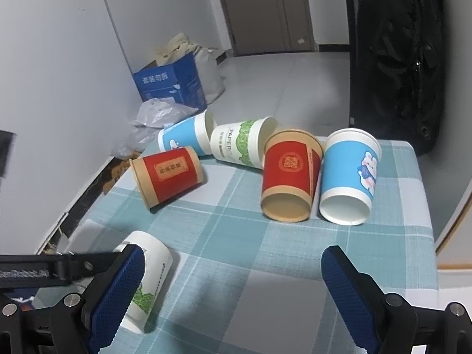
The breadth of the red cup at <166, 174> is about 6 centimetres.
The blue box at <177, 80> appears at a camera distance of 119 centimetres.
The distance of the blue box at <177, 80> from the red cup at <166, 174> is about 105 centimetres.
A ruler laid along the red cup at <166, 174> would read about 8 centimetres.
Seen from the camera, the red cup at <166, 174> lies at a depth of 28 centimetres.
